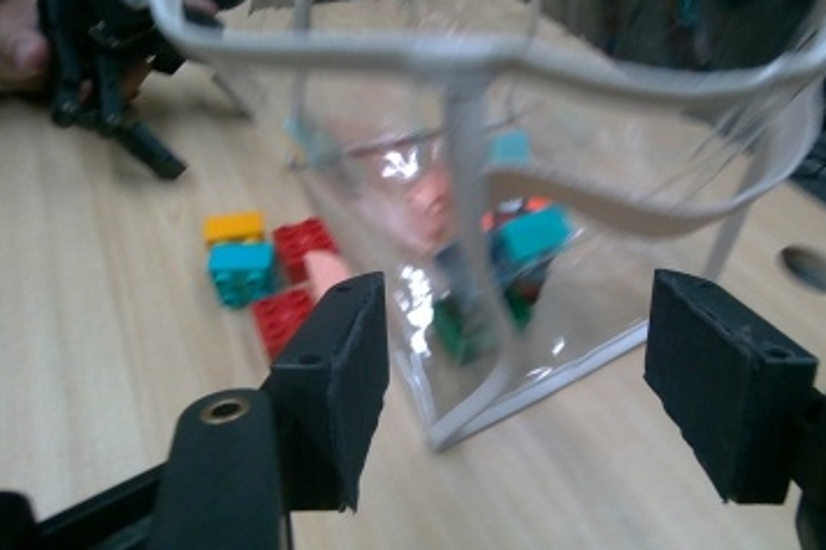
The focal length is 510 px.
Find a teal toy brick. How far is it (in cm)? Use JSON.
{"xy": [240, 263], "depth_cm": 26.9}
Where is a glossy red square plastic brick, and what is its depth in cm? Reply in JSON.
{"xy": [302, 237], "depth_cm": 30.3}
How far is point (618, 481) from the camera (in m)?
0.248
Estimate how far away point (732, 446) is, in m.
0.071
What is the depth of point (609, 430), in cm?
26.6
